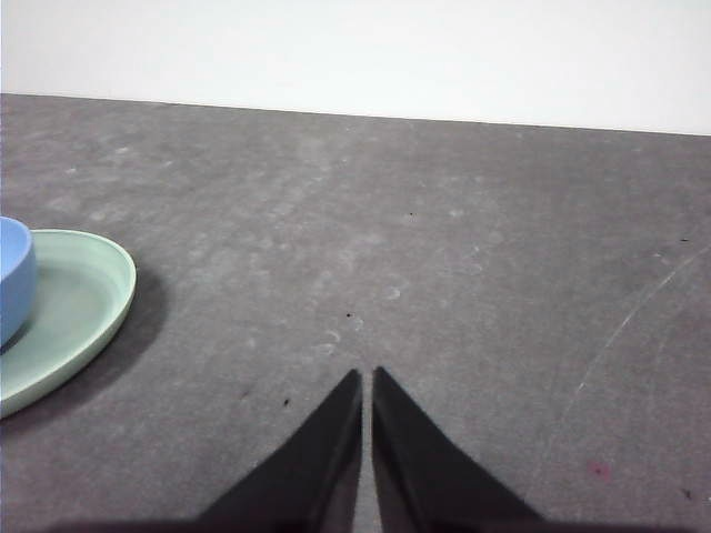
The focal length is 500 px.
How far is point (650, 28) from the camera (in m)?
0.595
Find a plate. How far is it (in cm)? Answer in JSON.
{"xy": [84, 271], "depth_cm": 37.2}
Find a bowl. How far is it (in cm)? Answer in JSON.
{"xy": [18, 265], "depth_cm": 28.0}
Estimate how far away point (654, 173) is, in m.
0.539
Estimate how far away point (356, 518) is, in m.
0.218
